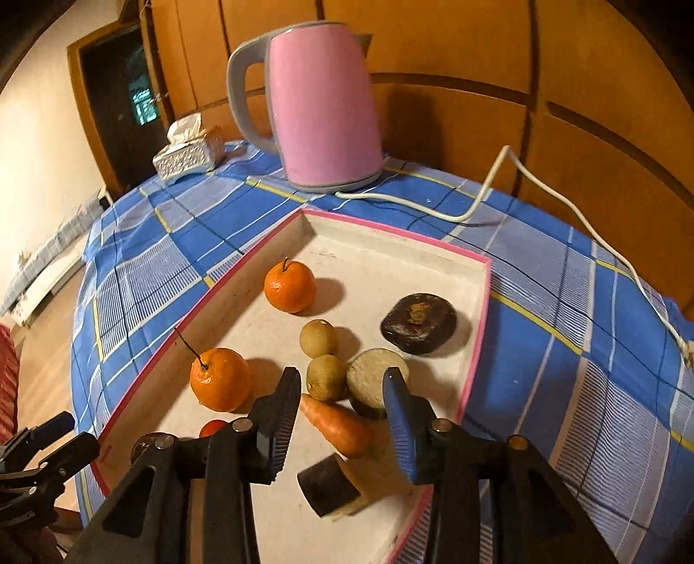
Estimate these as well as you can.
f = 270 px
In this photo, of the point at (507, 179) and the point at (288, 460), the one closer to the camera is the point at (288, 460).
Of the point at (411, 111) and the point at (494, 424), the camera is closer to the point at (494, 424).
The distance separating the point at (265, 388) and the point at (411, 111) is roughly 17.5 inches.
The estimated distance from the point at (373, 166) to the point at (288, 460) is 13.4 inches.
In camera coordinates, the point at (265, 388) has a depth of 6.5 inches.
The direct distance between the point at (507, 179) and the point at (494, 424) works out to 13.9 inches.
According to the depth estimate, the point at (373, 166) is 12.7 inches from the camera.
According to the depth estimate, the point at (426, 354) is 6.8 inches from the camera.
